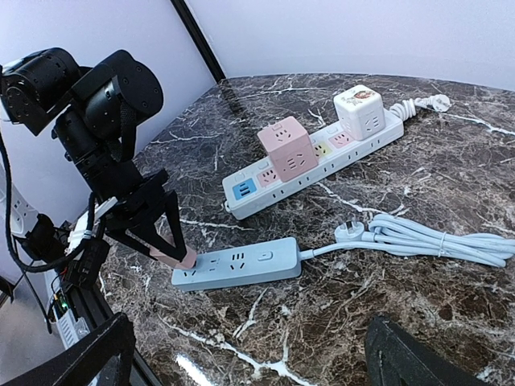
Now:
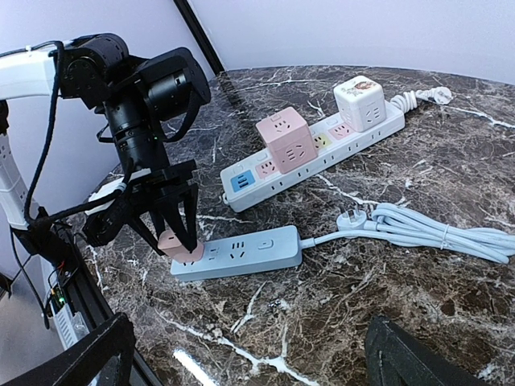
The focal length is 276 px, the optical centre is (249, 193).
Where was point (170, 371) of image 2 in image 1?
[174, 376]
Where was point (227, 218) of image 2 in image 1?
[229, 225]
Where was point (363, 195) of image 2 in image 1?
[362, 202]
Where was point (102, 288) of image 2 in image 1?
[105, 294]
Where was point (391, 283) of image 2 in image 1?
[390, 289]
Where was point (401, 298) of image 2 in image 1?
[399, 304]
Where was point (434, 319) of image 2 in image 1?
[432, 324]
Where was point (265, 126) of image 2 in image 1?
[266, 135]
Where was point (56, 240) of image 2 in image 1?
[59, 247]
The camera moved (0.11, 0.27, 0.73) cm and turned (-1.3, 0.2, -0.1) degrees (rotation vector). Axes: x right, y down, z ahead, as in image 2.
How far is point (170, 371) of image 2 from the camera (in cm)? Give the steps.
Same point in image 1: (174, 376)
Lens distortion: too large to triangulate
Estimated depth: about 27.5 cm
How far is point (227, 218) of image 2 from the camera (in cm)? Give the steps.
Same point in image 1: (229, 225)
Lens distortion: small
With the camera's turn undone = (229, 225) rotated by (1.3, -0.2, 0.1) degrees = (228, 219)
Parallax in x = 228 - 227 = 1 px, too small to triangulate
Estimated depth: about 41.2 cm
